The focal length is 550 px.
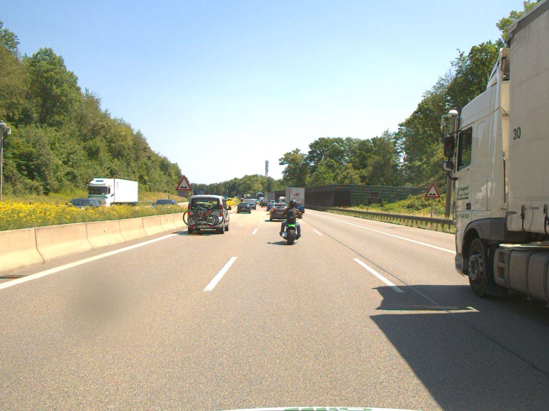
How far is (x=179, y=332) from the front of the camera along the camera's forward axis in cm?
667

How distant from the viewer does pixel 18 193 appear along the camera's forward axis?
233 ft

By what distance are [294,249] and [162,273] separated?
734cm

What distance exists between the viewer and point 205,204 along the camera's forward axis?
25962 mm

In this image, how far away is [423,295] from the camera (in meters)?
9.43

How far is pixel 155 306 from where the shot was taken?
8398mm

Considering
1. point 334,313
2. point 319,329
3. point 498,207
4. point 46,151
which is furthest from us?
point 46,151

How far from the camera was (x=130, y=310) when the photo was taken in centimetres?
799

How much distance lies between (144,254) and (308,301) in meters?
8.64

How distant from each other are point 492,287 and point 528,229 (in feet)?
5.97

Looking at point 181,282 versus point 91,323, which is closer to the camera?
point 91,323

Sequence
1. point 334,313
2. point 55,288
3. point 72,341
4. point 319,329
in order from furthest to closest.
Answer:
1. point 55,288
2. point 334,313
3. point 319,329
4. point 72,341

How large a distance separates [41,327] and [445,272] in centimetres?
883

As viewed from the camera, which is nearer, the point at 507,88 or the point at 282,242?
the point at 507,88

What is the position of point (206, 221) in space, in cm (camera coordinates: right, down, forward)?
(-314, 72, 2588)

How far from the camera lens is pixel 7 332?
6.73 m

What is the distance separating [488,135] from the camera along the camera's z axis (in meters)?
9.00

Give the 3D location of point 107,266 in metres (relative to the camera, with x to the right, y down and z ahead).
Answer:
(-4.00, 1.39, 13.47)

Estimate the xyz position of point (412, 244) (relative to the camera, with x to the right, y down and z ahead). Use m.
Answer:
(5.48, 1.49, 21.75)

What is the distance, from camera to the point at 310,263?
14214 mm

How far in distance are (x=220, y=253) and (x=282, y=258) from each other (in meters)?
2.36

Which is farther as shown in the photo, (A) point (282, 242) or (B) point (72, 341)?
(A) point (282, 242)

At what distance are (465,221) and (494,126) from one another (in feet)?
6.52
